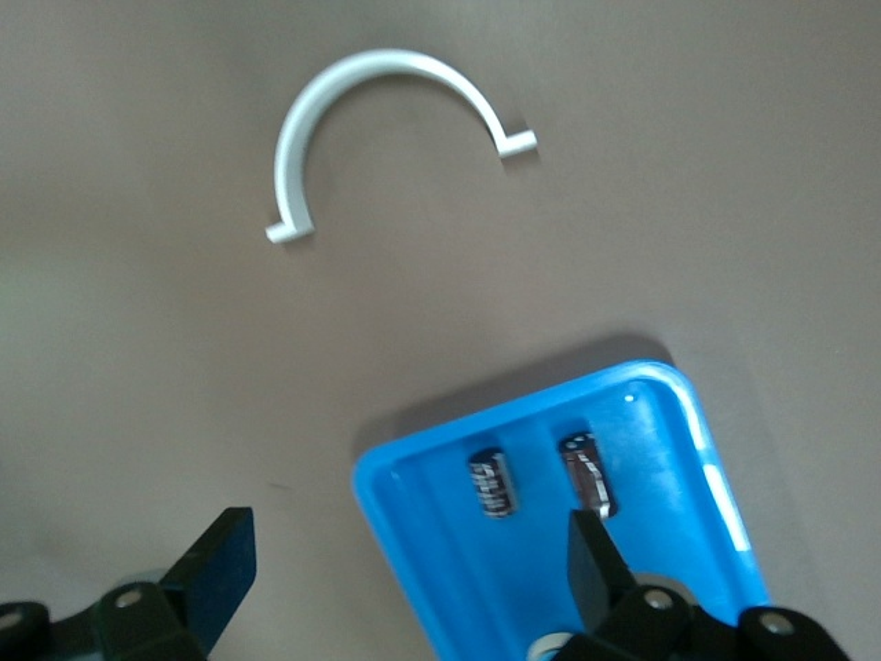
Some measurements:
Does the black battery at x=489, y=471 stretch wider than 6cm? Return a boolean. false
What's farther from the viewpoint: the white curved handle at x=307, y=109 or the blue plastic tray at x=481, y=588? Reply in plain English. Comparing the white curved handle at x=307, y=109 with the blue plastic tray at x=481, y=588, the object at greater depth is the blue plastic tray.
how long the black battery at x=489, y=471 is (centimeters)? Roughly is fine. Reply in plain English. The estimate for the length of the black battery at x=489, y=471 is 5cm.
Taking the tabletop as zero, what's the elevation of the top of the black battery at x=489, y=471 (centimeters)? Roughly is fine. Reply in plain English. The top of the black battery at x=489, y=471 is 3cm above the tabletop.
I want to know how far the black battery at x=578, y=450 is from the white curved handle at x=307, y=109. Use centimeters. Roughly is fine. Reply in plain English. The distance separating the black battery at x=578, y=450 and the white curved handle at x=307, y=109 is roughly 30cm.
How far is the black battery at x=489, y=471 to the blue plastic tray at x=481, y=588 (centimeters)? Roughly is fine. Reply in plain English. A string stretched from the black battery at x=489, y=471 to the blue plastic tray at x=481, y=588 would measure 13cm.
